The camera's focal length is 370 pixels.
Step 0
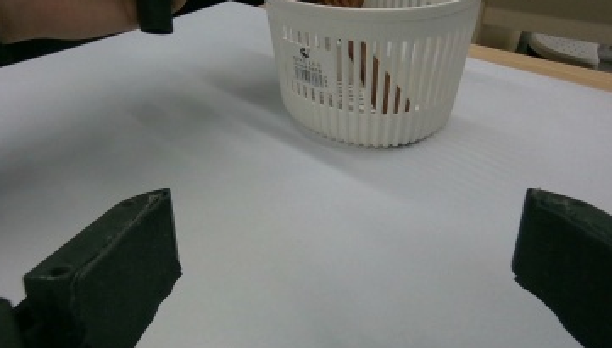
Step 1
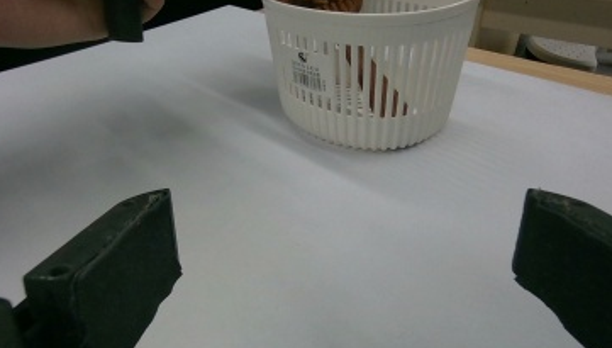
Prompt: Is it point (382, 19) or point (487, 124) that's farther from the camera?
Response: point (487, 124)

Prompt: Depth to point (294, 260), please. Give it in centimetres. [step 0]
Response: 20.3 cm

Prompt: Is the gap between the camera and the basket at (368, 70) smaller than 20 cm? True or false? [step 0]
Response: false

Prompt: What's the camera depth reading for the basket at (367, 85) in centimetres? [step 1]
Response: 24.4 cm

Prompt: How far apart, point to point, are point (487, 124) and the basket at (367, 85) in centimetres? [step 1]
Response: 12.6 cm

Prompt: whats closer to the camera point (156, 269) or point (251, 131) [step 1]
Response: point (156, 269)

